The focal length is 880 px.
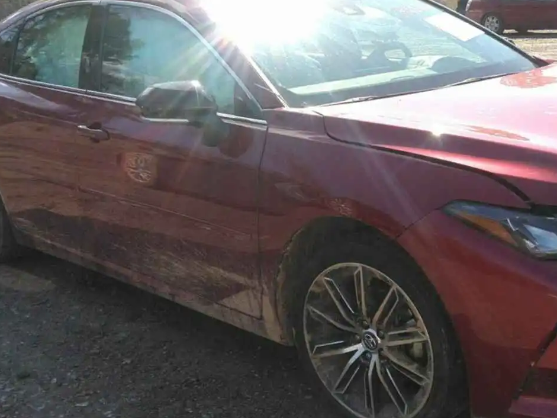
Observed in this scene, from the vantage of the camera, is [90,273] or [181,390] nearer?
[181,390]

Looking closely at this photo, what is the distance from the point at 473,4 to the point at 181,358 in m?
21.1

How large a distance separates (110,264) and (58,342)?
0.47m

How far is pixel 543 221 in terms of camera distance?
264cm

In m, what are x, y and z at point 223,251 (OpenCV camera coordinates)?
(-0.23, 0.18, 3.73)

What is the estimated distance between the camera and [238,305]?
3770 mm

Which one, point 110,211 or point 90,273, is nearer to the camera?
point 110,211

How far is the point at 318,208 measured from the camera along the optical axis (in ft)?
10.6

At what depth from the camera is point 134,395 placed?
390 centimetres

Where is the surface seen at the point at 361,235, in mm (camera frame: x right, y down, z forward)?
(298, 97, 3128)

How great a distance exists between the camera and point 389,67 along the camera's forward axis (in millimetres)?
3976

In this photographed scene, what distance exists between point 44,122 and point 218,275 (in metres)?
1.56

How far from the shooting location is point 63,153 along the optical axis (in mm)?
4656

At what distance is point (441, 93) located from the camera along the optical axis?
3673 millimetres

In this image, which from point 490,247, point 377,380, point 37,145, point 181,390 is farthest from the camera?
point 37,145

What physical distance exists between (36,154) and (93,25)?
78 cm

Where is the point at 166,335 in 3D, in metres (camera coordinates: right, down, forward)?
(-0.56, 0.64, 4.50)

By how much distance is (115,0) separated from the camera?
4.58 meters

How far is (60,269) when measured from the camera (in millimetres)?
5690

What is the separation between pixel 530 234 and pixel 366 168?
0.69 m

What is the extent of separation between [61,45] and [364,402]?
2.71 metres

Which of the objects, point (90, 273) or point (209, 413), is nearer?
point (209, 413)

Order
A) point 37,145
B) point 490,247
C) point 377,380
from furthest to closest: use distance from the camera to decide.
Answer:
point 37,145 > point 377,380 > point 490,247
